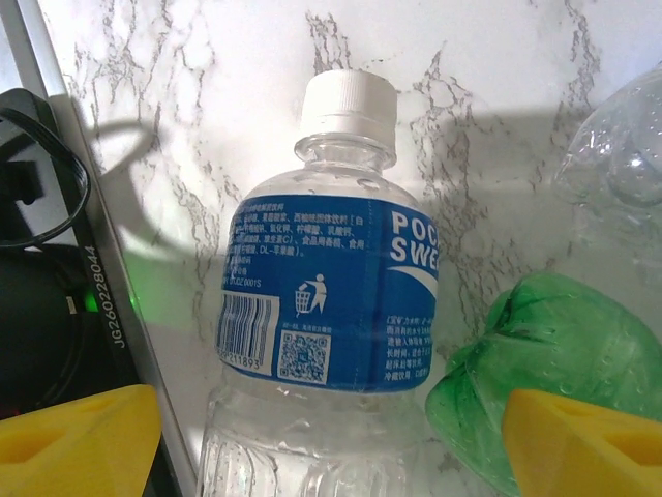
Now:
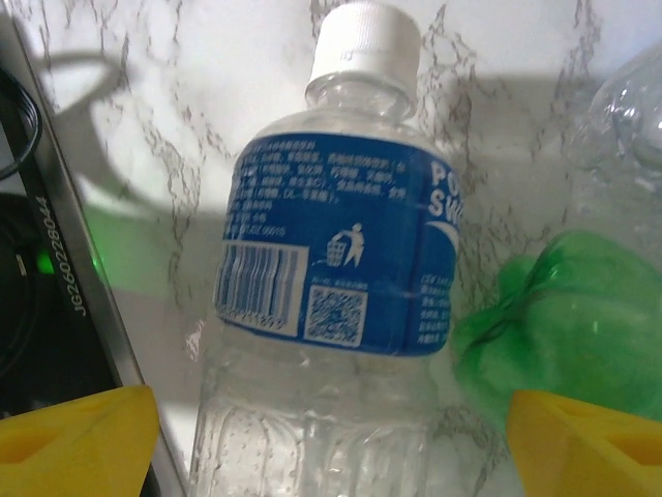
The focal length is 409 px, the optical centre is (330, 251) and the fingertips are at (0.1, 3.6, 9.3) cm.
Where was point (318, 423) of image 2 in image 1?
[291, 454]
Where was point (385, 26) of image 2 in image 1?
[358, 90]
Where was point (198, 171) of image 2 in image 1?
[217, 218]
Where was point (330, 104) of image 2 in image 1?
[316, 160]
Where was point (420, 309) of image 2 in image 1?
[386, 348]
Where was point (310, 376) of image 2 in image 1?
[284, 411]
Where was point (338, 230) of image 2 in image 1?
[304, 280]
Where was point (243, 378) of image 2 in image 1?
[231, 411]
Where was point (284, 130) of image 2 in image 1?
[263, 193]
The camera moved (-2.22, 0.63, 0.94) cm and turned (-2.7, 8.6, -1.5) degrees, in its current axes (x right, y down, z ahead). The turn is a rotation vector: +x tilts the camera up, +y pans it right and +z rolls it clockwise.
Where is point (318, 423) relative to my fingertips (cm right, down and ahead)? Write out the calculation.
Same point in image 1: (291, 454)
Lens distortion: small
With the camera's turn undone = (291, 454) rotated by (2.7, -8.6, 1.5) degrees = (224, 434)
Shift in x = 224 - 318 = -94 px
Pixels from centre = 224 - 330 = -106 px
Depth = (focal length * move right - pixels from centre * move ahead) / shift = (409 * (-2.22) - (-106) * 0.94) / (-94) = (-907.98 - (-99.64)) / (-94) = -808.34 / (-94) = 8.6 cm
Right of the camera = (x - centre x) * depth / focal length = (318 - 330) * 8.6 / 409 = -0.3 cm
Down from the camera = (y - centre y) * depth / focal length = (423 - 251) * 8.6 / 409 = 3.6 cm
Offset = (right, down, depth) - fingertips = (-0.3, 3.6, 8.6) - (0.1, 3.6, 9.3) = (-0.4, 0.0, -0.7) cm
Would closing now pinch that exact spot? yes
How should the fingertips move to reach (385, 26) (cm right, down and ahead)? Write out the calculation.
Same point in image 1: (358, 90)
Lens distortion: small
With the camera's turn undone = (358, 90) rotated by (2.7, -8.6, 1.5) degrees = (301, 67)
Shift in x = 301 - 385 = -84 px
Pixels from centre = 301 - 330 = -29 px
Depth = (focal length * move right - pixels from centre * move ahead) / shift = (409 * (-2.22) - (-29) * 0.94) / (-84) = (-907.98 - (-27.26)) / (-84) = -880.72 / (-84) = 10.5 cm
Right of the camera = (x - centre x) * depth / focal length = (385 - 330) * 10.5 / 409 = 1.4 cm
Down from the camera = (y - centre y) * depth / focal length = (26 - 251) * 10.5 / 409 = -5.8 cm
Offset = (right, down, depth) - fingertips = (1.4, -5.8, 10.5) - (0.1, 3.6, 9.3) = (1.3, -9.4, 1.2) cm
Would closing now pinch that exact spot? no
